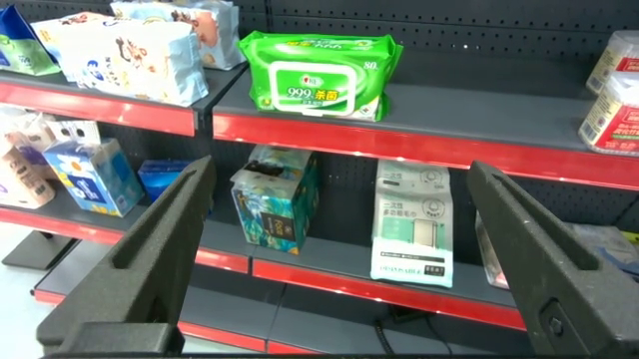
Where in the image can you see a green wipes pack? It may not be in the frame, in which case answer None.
(319, 74)
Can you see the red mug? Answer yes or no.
No.
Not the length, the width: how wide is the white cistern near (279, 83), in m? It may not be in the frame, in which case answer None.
None
